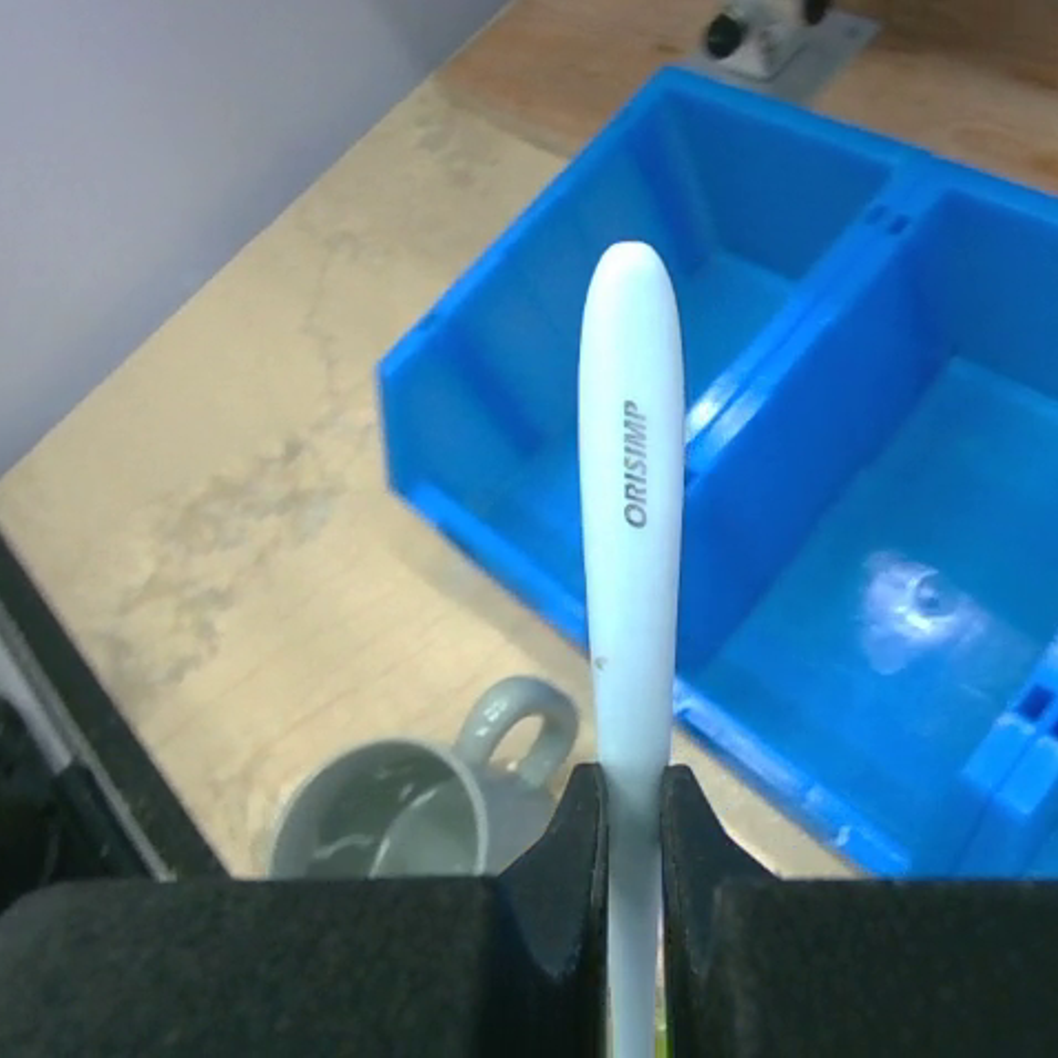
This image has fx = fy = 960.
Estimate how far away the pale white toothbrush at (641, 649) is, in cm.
14.2
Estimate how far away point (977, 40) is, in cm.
54.4
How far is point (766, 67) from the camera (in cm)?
55.9
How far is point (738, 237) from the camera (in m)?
0.514
